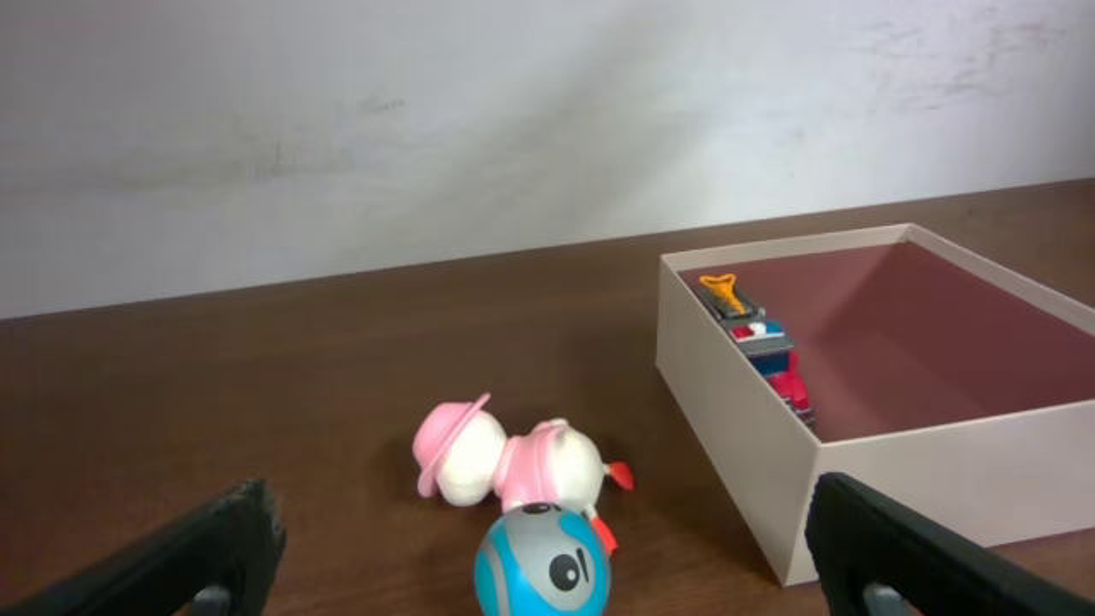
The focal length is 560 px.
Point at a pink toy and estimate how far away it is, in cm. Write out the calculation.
Location: (541, 467)
Opposite edges: (416, 433), (599, 488)
Apparent size = √((599 − 416)² + (488 − 433)²) = 191 px
True size ≈ 10.4 cm
Depth = focal length × true size ÷ apparent size = 560 × 10.4 ÷ 191 = 30.5 cm
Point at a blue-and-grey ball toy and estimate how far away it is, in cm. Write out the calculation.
Location: (541, 558)
Opposite edges: (476, 559), (608, 559)
Apparent size = 608 − 476 = 132 px
True size ≈ 5.5 cm
Depth = focal length × true size ÷ apparent size = 560 × 5.5 ÷ 132 = 23.3 cm
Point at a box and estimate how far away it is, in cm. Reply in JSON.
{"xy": [945, 348], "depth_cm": 37.3}
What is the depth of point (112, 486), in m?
0.349
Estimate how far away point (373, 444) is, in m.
0.369
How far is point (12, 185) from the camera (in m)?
0.518
